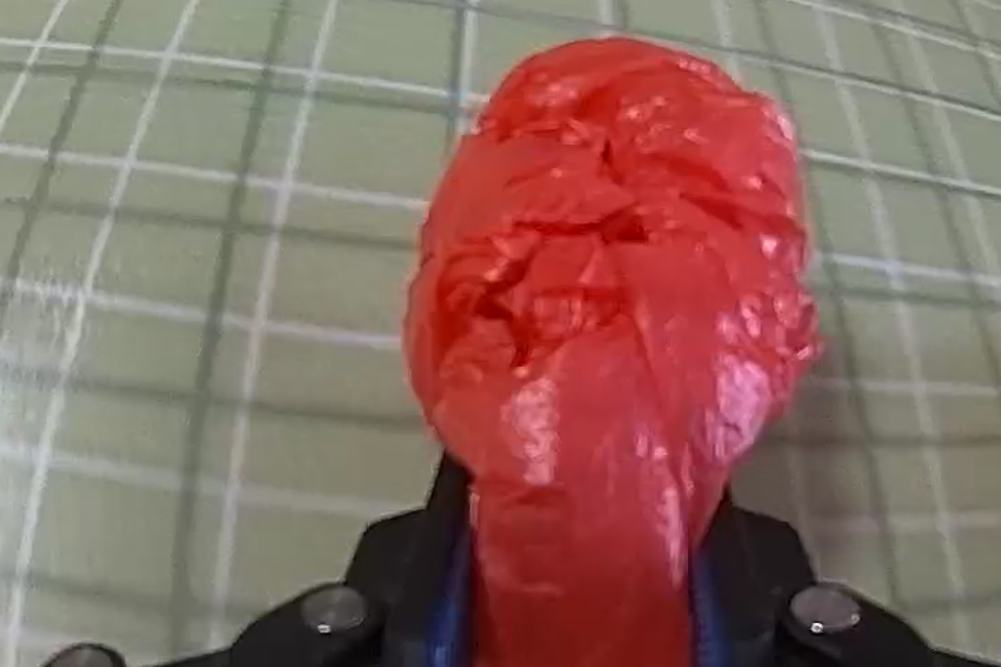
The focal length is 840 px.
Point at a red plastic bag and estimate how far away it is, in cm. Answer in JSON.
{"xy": [611, 314], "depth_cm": 10.1}
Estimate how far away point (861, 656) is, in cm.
6.9
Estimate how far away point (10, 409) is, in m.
0.13
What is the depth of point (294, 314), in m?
0.16
